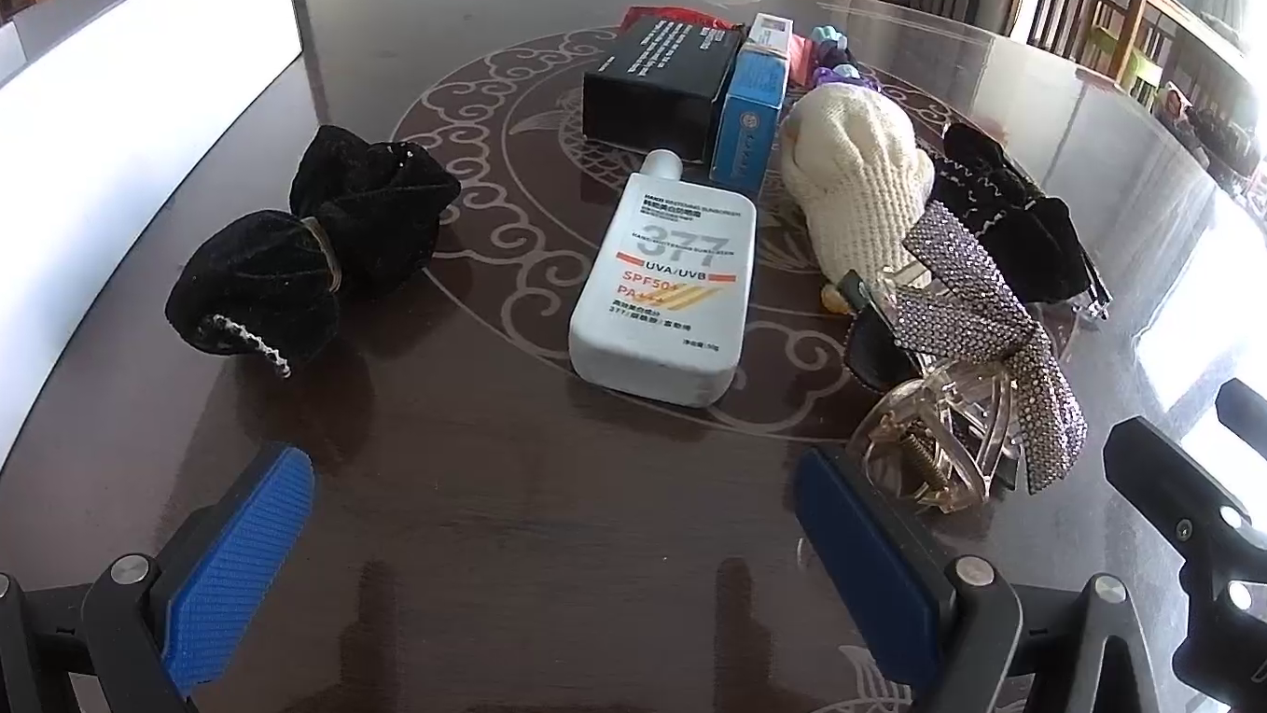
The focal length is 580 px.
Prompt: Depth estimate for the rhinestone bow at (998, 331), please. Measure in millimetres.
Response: Somewhere near 105 millimetres.

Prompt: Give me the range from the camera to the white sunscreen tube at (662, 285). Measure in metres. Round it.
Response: Looks like 0.16 metres.

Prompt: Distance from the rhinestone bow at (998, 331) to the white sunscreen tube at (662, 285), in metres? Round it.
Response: The distance is about 0.09 metres.

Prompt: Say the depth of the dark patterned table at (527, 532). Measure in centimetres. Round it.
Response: 13 centimetres or so.

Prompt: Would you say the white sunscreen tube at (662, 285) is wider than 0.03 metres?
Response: Yes

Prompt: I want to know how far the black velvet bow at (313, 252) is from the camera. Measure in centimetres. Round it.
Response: Depth: 15 centimetres.

